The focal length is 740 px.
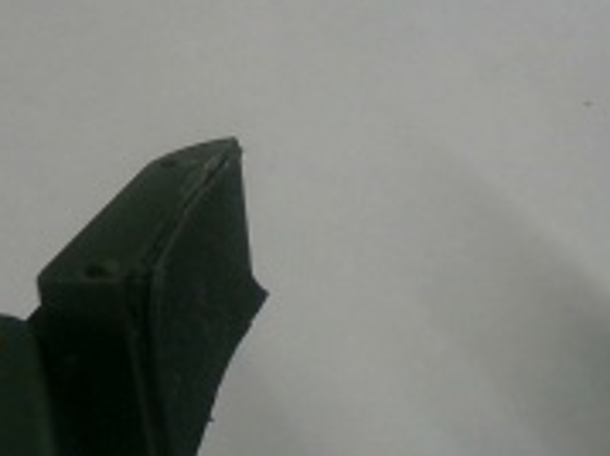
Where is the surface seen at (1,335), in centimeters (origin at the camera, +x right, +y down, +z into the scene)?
(-2.8, 1.0, 7.6)

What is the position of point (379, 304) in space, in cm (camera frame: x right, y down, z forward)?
(1.6, 1.6, 15.1)

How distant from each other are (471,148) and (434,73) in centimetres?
2.5

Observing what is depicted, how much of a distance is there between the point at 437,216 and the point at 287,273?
34 mm

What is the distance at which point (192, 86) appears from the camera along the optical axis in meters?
0.201

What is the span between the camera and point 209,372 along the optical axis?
0.090 meters

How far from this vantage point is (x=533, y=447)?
0.412ft

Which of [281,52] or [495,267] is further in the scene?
[281,52]

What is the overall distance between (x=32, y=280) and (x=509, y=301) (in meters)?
0.112

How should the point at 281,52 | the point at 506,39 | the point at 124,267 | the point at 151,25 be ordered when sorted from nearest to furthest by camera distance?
the point at 124,267 < the point at 506,39 < the point at 281,52 < the point at 151,25

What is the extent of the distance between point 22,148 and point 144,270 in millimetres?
152

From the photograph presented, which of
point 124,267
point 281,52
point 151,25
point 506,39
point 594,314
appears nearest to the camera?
point 124,267

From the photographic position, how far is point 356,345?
0.148 metres

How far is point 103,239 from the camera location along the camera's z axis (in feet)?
0.259

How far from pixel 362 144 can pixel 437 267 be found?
38 mm

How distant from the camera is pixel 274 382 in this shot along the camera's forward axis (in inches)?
5.92

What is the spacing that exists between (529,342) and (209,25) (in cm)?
12.8

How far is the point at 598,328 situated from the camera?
5.17 inches

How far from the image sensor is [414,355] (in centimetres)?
14.2

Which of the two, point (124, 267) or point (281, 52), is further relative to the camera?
point (281, 52)

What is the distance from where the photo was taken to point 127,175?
19.3 cm

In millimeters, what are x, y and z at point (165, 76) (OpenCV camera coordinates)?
(-36, -41, 207)

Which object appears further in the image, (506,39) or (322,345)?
(506,39)
